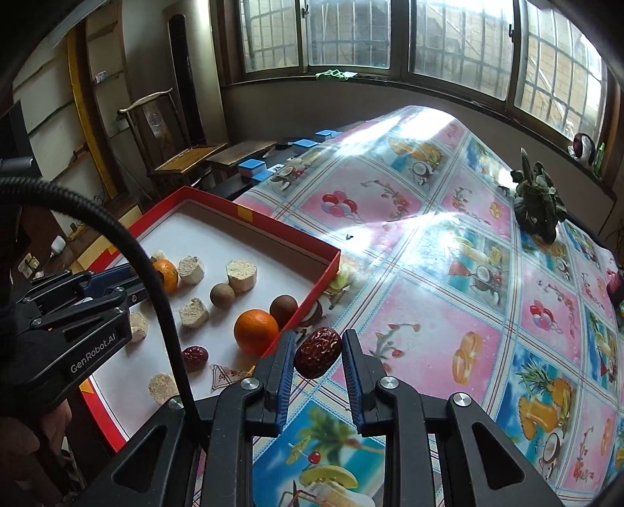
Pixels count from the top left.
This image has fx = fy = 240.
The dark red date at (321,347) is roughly 2 centimetres across.
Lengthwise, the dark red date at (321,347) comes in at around 3 centimetres.
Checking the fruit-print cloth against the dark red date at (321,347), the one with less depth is the dark red date.
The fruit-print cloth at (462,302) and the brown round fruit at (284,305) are 17 centimetres apart.
